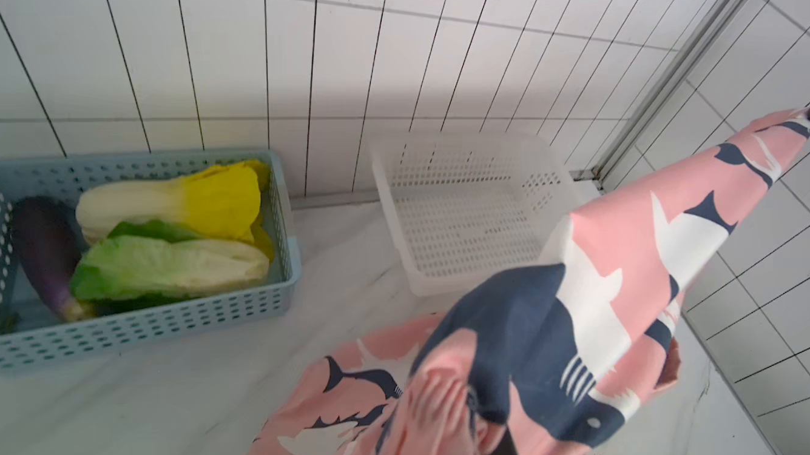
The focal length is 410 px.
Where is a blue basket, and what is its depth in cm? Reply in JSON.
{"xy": [8, 345], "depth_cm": 36.2}
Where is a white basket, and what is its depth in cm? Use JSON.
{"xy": [477, 195], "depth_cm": 78.6}
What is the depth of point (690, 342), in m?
0.750
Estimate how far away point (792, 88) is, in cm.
63.2
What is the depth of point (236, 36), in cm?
43.9
